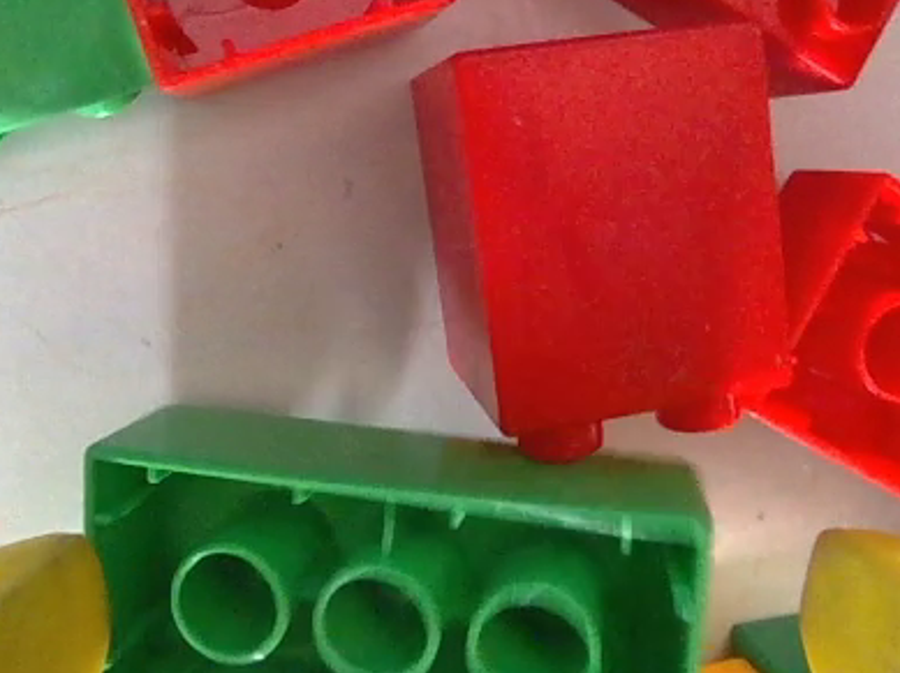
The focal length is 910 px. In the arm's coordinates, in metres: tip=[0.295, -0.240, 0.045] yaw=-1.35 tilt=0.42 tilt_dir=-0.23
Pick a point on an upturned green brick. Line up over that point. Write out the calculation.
Upturned green brick: at (389, 579)
Going straight down, the gripper lands at: (443, 558)
Offset right in the picture: about -0.006 m
Offset up in the picture: about -0.001 m
Picture right, in the arm's axes = (cos(yaw), sin(yaw)) = (cos(-1.35), sin(-1.35)) = (0.219, -0.976)
Picture up, in the arm's axes = (-sin(yaw), cos(yaw)) = (0.976, 0.219)
Move = offset right * picture right + offset up * picture up = -0.006 * (0.219, -0.976) + (-0.001) * (0.976, 0.219) = (-0.002, 0.006) m
Goal = tip + move = (0.295, -0.240) + (-0.002, 0.006) = (0.293, -0.234) m
Distance to move = sqrt((-0.002)^2 + 0.006^2) = 0.006 m
Lined up to begin with (within 0.02 m)? 0.006 < 0.02, so yes
